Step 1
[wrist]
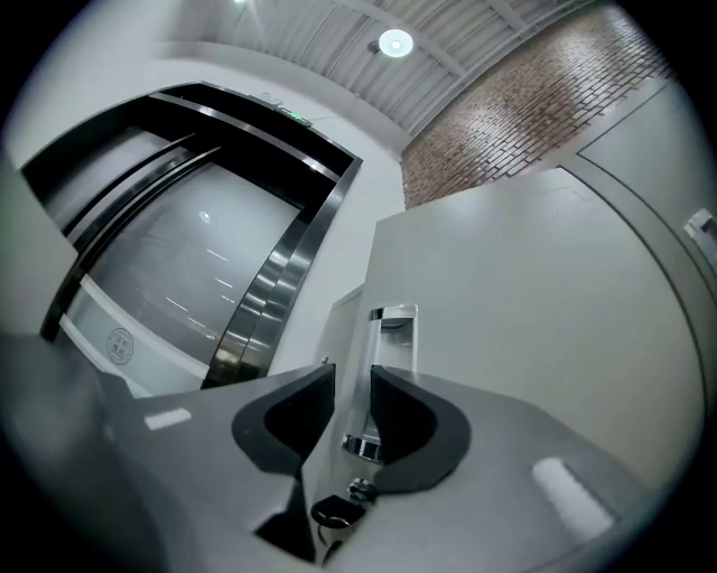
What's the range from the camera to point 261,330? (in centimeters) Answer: 41 cm
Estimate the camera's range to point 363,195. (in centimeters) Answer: 108 cm
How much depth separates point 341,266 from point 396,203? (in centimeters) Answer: 70 cm
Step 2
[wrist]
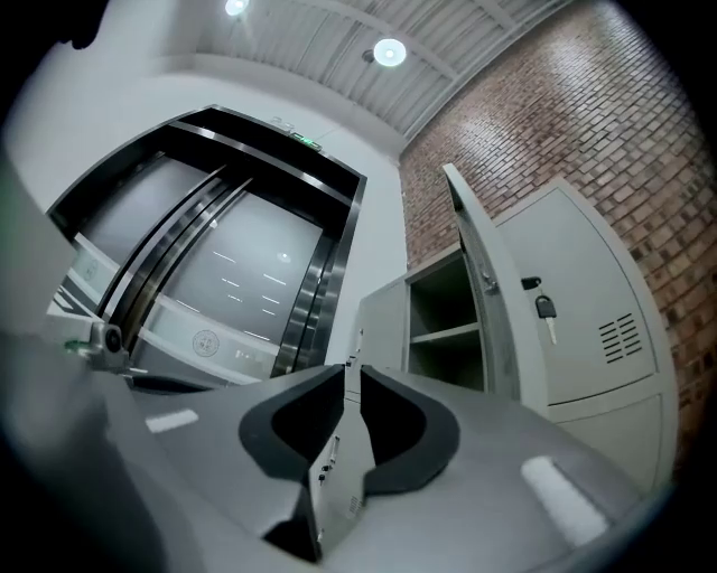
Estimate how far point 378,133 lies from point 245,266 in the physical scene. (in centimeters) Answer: 359 cm
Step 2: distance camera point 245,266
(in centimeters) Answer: 88 cm
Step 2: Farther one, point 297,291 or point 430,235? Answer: point 430,235
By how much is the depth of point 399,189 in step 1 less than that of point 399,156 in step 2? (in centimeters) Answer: 136 cm
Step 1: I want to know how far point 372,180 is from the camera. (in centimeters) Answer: 132 cm
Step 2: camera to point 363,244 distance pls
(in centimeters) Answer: 116 cm
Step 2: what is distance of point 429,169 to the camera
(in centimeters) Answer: 170 cm
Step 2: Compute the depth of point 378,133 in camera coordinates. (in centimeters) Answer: 271 cm
